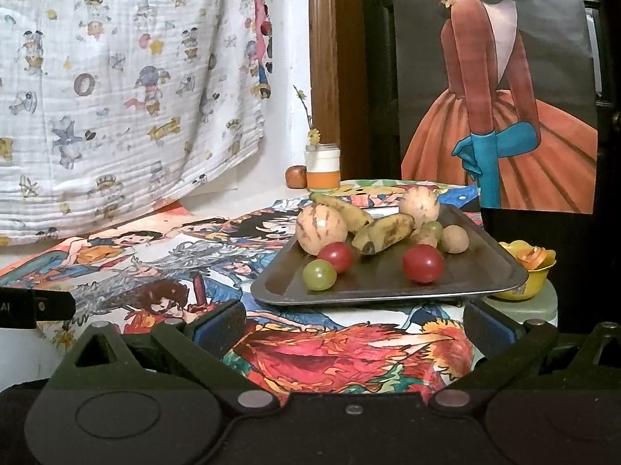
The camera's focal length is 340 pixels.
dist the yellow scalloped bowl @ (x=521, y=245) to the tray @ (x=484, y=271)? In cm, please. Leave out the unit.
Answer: 65.9
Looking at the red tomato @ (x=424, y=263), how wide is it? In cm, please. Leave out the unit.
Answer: 3.1
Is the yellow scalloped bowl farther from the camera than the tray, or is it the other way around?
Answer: yellow scalloped bowl
